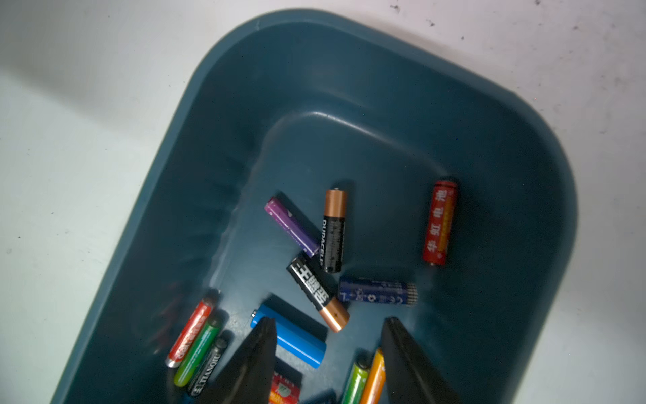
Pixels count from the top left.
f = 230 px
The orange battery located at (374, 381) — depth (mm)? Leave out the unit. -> 141
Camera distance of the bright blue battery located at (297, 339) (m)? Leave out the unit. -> 0.144
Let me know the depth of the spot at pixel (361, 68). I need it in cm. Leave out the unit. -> 10.9
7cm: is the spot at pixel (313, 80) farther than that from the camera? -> yep
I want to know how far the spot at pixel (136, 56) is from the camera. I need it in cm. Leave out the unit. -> 16.3
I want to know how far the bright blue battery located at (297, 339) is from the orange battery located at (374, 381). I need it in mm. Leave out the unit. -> 53
